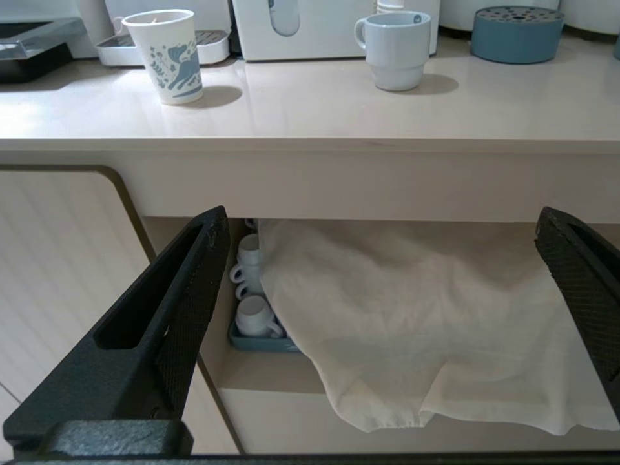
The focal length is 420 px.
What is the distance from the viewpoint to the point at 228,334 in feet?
2.668

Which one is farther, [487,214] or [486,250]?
[486,250]

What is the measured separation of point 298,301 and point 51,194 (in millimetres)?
391

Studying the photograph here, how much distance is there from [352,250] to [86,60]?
1.712ft

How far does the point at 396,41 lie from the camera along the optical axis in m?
0.456

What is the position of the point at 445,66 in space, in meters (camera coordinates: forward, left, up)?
(0.557, -0.185, 0.226)

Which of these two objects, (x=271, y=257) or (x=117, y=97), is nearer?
(x=117, y=97)

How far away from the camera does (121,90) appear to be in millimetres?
569

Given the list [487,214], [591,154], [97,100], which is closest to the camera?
[591,154]

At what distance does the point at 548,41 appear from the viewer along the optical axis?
53.5 centimetres

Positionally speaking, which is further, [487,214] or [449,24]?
[449,24]

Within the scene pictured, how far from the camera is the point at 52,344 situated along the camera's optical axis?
0.729m

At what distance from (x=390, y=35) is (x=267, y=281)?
455 millimetres

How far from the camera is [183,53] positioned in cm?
48.2

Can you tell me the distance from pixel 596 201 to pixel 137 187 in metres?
0.503

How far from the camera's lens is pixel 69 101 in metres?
0.554

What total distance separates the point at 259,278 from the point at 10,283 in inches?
14.53

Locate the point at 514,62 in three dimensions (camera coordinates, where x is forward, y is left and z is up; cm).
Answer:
(54.8, -27.8, 23.2)

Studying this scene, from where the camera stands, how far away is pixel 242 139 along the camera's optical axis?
0.432 metres

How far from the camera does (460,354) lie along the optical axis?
2.336 ft

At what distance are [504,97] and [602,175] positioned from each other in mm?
140

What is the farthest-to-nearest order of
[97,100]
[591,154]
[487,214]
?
[97,100]
[487,214]
[591,154]

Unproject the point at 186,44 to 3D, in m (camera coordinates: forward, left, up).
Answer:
(0.480, 0.135, 0.208)
